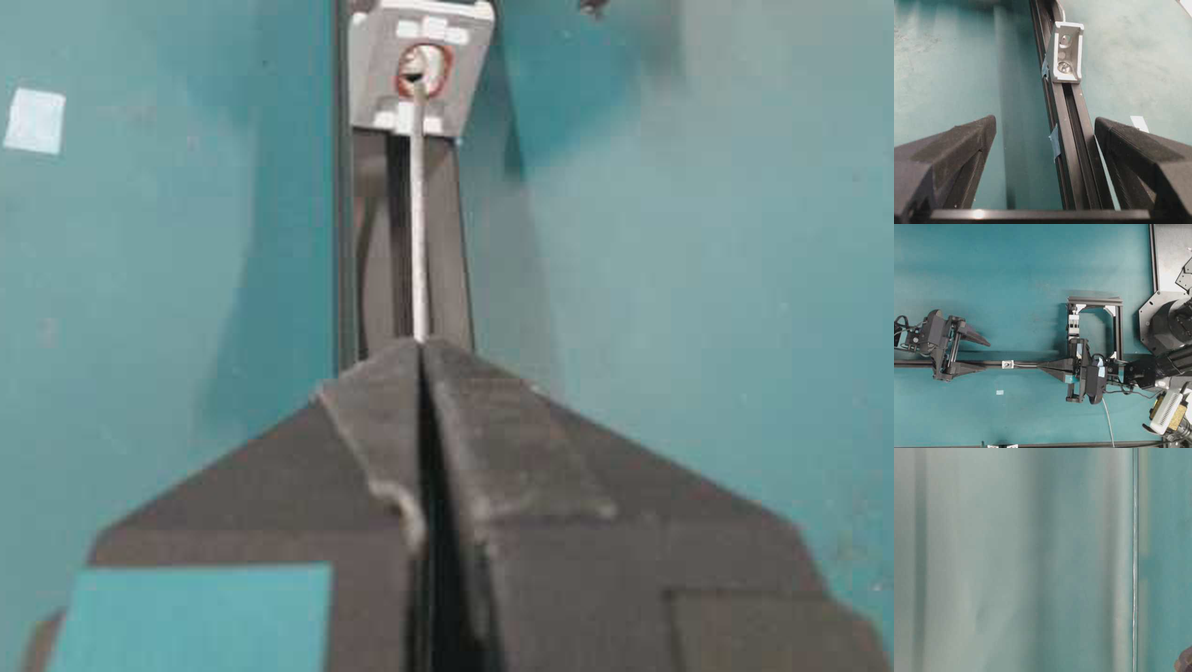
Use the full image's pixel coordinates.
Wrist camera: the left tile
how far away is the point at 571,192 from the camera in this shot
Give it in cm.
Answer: Roughly 27.8 cm
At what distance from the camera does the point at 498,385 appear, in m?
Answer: Roughly 0.124 m
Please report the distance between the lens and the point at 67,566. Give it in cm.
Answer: Roughly 19.4 cm
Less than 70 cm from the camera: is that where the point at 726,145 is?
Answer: Yes
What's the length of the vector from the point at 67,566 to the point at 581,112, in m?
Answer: Roughly 0.164 m
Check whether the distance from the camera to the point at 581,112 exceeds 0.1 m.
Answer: Yes
